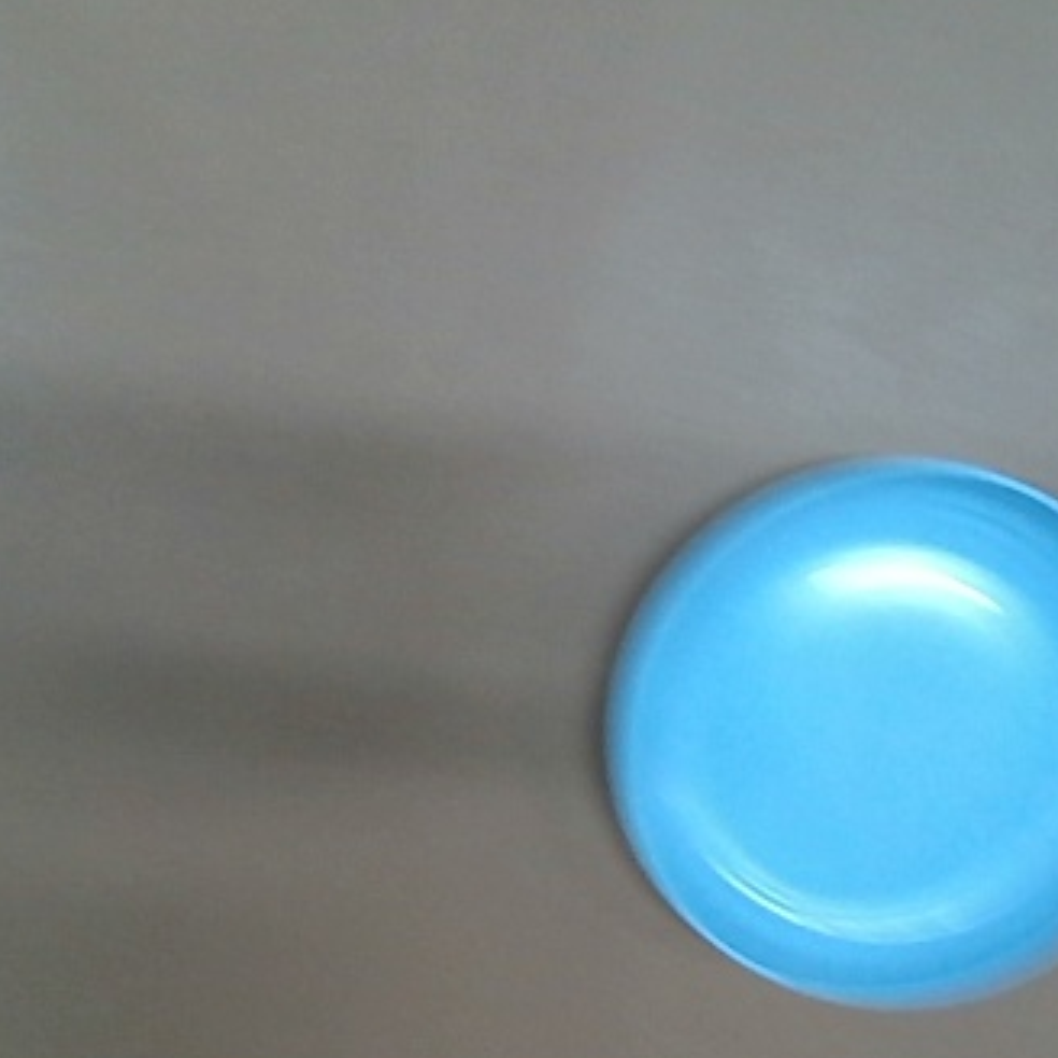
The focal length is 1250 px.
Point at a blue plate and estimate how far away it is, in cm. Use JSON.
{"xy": [898, 695], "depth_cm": 45.1}
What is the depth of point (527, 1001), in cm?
48.6
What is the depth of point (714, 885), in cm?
45.8
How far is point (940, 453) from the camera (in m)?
0.43
